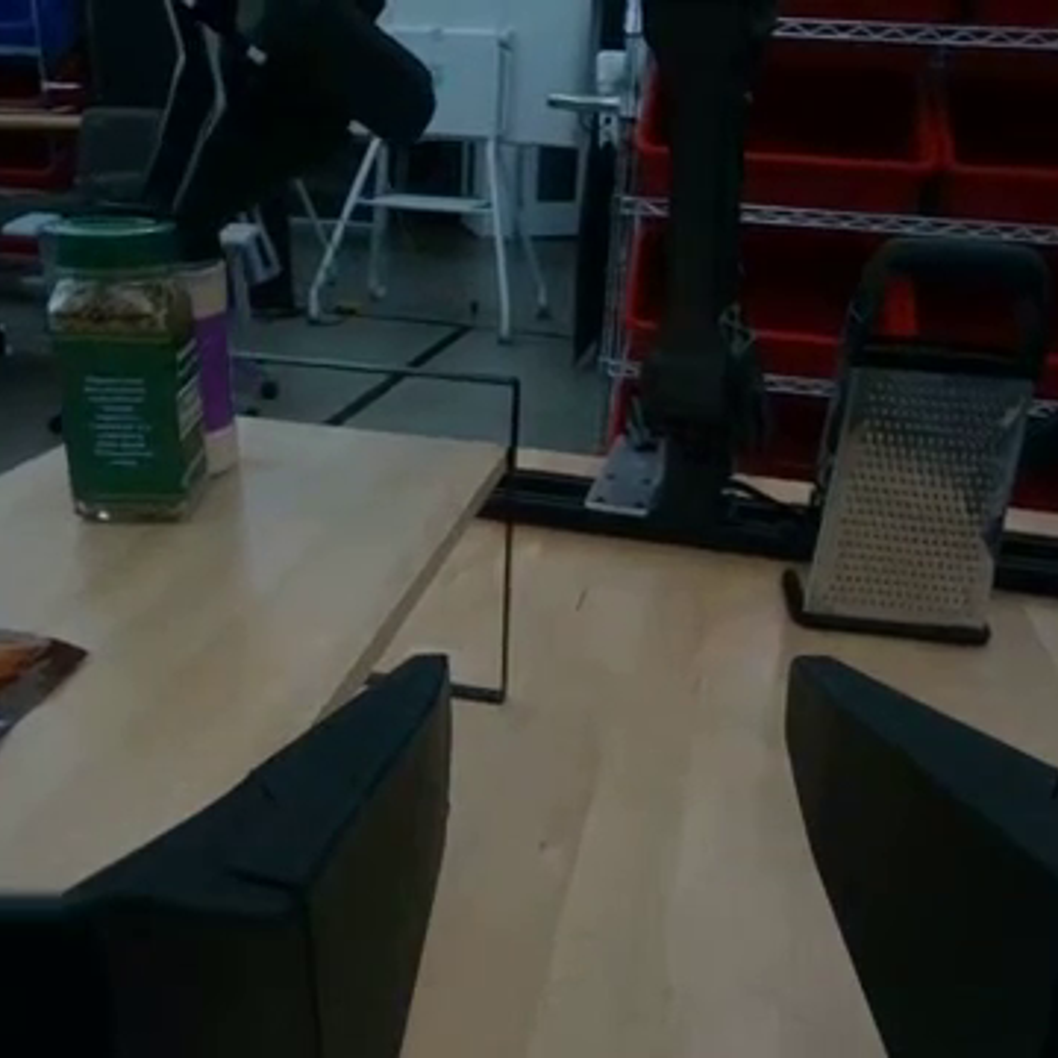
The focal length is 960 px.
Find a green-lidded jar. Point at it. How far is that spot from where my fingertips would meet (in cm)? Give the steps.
Where the fingertips would meet: pixel (626, 705), depth ≈ 11.0 cm
Green-lidded jar: pixel (116, 295), depth ≈ 34.4 cm
Forward = object depth - fingertip depth = 34.4 - 11.0 = 23.4 cm
Right of the fingertips ≈ -16.4 cm
Down from the fingertips ≈ -10.7 cm
Straight-line distance = √(forward² + right² + down²) = √(23.4² + (-16.4)² + (-10.7)²) = 30.5 cm
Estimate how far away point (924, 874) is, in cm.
7.7
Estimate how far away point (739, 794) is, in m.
0.470
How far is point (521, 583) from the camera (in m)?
0.673
